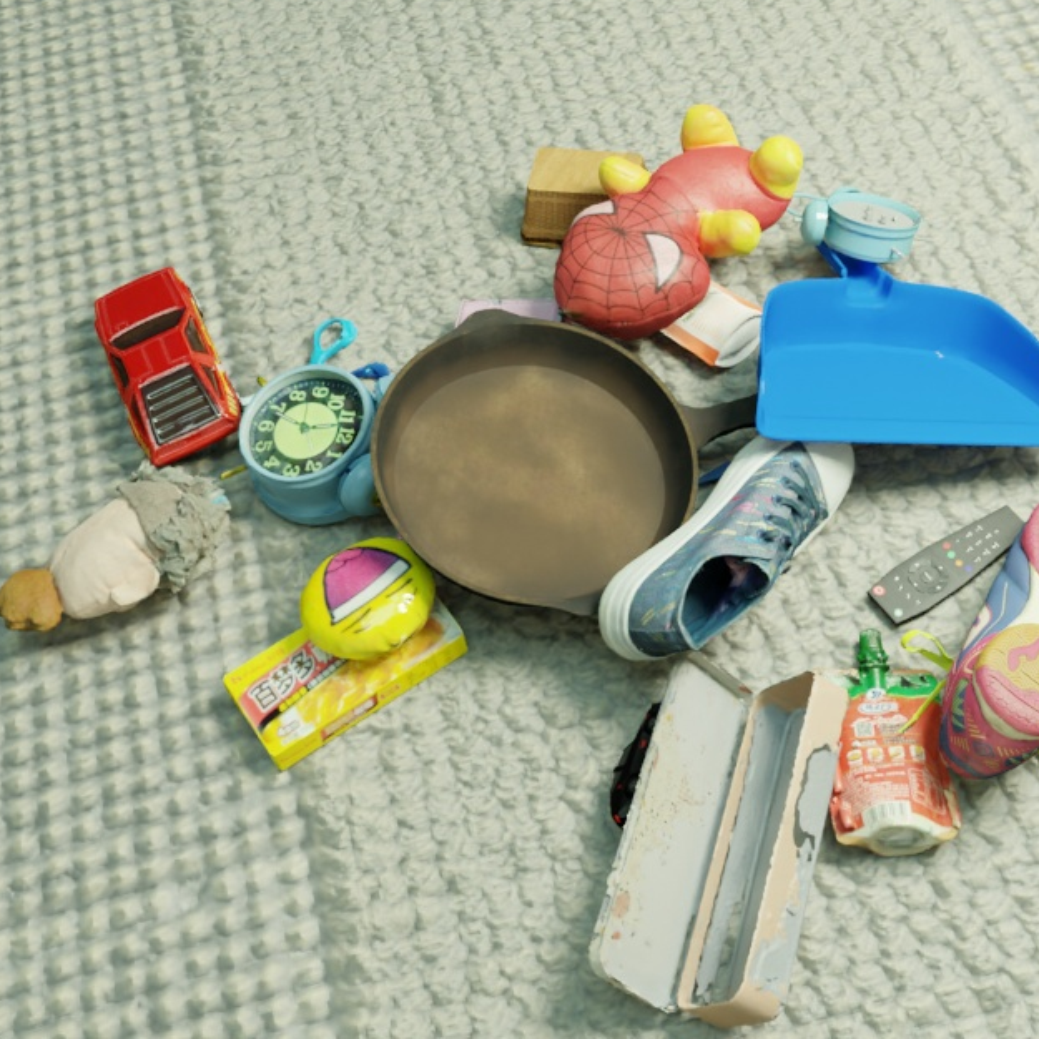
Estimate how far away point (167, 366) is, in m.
1.17
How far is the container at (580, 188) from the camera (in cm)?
125.9
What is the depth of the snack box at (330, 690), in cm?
104.6
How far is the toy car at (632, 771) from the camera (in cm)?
98.0
